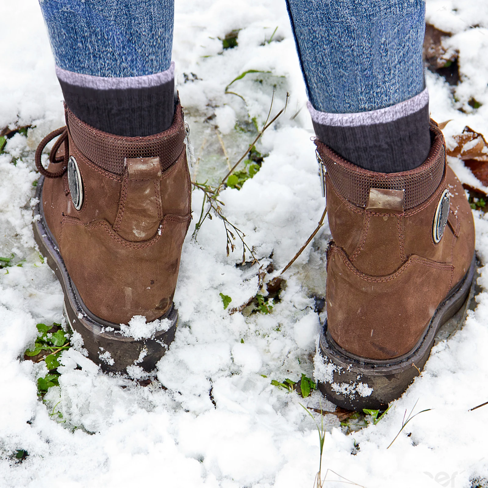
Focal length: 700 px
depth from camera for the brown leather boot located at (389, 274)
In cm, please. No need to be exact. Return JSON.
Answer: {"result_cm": 47}
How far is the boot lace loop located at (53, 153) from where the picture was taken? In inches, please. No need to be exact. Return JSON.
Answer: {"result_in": 22}
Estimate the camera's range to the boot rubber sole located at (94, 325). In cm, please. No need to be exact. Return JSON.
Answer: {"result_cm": 51}
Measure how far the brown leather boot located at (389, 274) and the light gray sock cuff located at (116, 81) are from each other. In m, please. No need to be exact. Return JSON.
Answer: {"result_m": 0.22}
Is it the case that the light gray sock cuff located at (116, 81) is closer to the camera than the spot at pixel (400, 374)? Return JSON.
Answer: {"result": true}
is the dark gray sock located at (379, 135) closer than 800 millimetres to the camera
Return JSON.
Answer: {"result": true}
